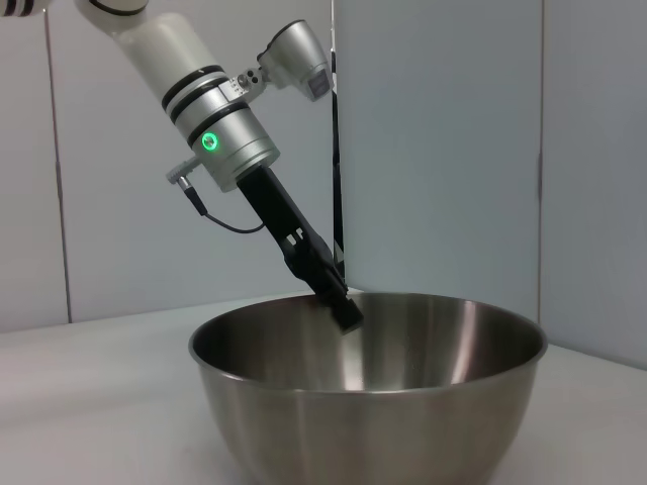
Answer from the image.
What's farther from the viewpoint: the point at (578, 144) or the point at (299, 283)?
Looks like the point at (299, 283).

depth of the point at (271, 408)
The camera is 29.9 centimeters from the point at (271, 408).

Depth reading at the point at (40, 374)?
About 61.5 centimeters from the camera.

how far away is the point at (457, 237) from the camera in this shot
Its depth is about 77.7 centimeters.

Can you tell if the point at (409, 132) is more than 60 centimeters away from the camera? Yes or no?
yes

